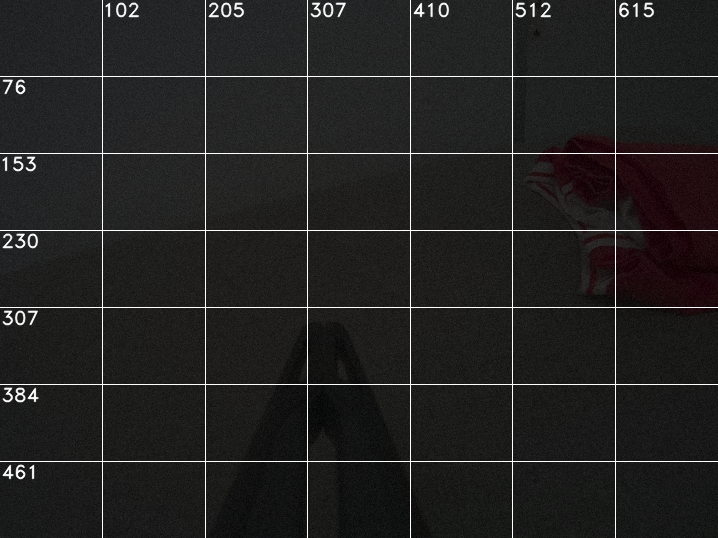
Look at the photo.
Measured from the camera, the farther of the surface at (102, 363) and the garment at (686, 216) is the surface at (102, 363).
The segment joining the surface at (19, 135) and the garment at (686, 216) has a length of 858 millimetres.
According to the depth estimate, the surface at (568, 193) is 291 millimetres from the camera.
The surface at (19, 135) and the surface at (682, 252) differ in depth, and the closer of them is the surface at (682, 252).
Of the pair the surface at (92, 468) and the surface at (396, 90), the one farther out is the surface at (396, 90).
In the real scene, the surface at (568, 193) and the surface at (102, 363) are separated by 371 millimetres, point to point.
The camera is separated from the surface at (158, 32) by 499 millimetres.
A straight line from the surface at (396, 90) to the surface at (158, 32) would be 359 millimetres long.
